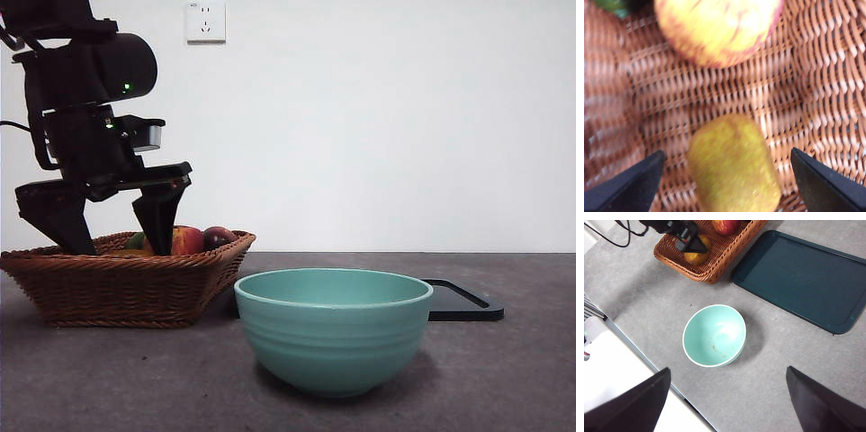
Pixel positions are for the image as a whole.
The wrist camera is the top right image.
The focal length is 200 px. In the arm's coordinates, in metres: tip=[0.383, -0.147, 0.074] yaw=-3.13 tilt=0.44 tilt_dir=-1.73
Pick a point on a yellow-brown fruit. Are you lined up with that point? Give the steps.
Yellow-brown fruit: pixel (734, 165)
Going straight down, the gripper lands at: (729, 154)
Gap right in the image ≈ 0.002 m
Gap up in the image ≈ -0.004 m
Image right, in the arm's axes = (cos(yaw), sin(yaw)) = (cos(-3.13), sin(-3.13)) = (-1.000, -0.012)
Image up, in the arm's axes = (-sin(yaw), cos(yaw)) = (0.012, -1.000)
Move = gap right * image right + gap up * image up = 0.002 * (-1.000, -0.012) + (-0.004) * (0.012, -1.000) = (-0.002, 0.004) m
New position = tip + move = (0.383, -0.147) + (-0.002, 0.004) = (0.381, -0.143) m
Distance to move = sqrt((-0.002)^2 + 0.004^2) = 0.004 m
Lined up (within 0.02 m)? 0.004 < 0.02, so yes
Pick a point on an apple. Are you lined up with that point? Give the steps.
Apple: pixel (716, 28)
Going straight down, the gripper lands at: (729, 154)
Gap right in the image ≈ -0.008 m
Gap up in the image ≈ 0.064 m
Image right, in the arm's axes = (cos(yaw), sin(yaw)) = (cos(-3.13), sin(-3.13)) = (-1.000, -0.012)
Image up, in the arm's axes = (-sin(yaw), cos(yaw)) = (0.012, -1.000)
Move = gap right * image right + gap up * image up = -0.008 * (-1.000, -0.012) + 0.064 * (0.012, -1.000) = (0.009, -0.064) m
New position = tip + move = (0.383, -0.147) + (0.009, -0.064) = (0.392, -0.211) m
Distance to move = sqrt(0.009^2 + (-0.064)^2) = 0.065 m
Lined up (within 0.02 m)? 0.065 >= 0.02, so no
